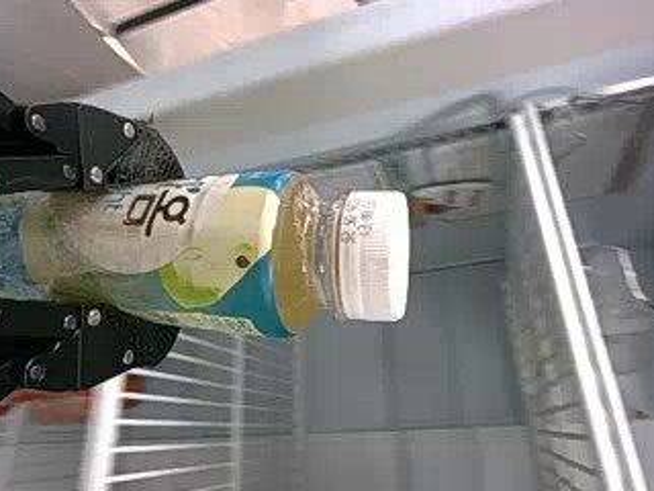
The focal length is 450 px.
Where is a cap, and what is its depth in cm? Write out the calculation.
Location: (375, 256)
Opposite edges: (371, 191), (371, 320)
Size in pixels = 320 - 191 = 129 px
Physical size ~ 3.9 cm
Depth = focal length * physical size / size in pixels = 450 * 3.9 / 129 = 13.6 cm
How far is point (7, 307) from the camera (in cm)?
10.9
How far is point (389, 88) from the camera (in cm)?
27.5
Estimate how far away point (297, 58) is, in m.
0.26
